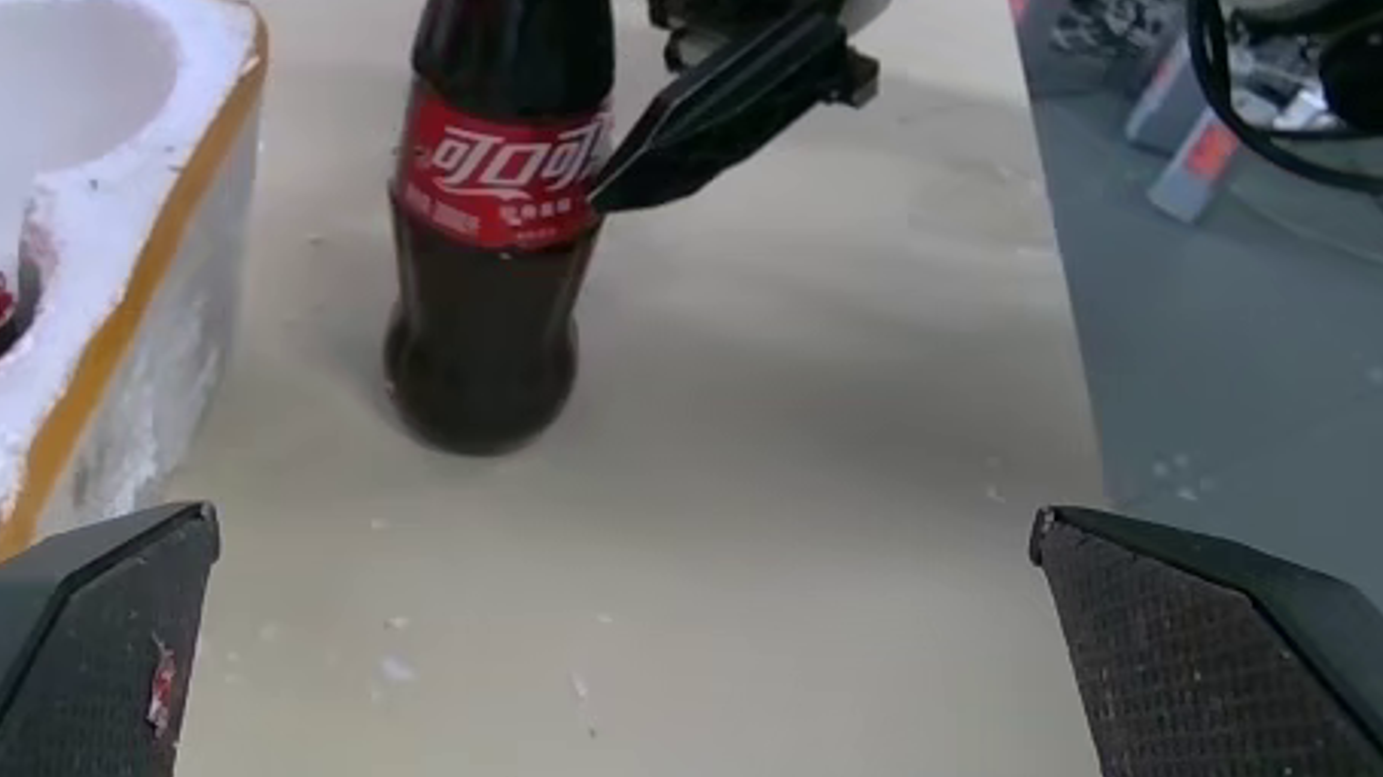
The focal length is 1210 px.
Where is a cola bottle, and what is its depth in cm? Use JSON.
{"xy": [507, 120], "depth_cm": 26.2}
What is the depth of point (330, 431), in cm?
33.5
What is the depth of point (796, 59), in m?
0.283
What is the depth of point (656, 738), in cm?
28.8
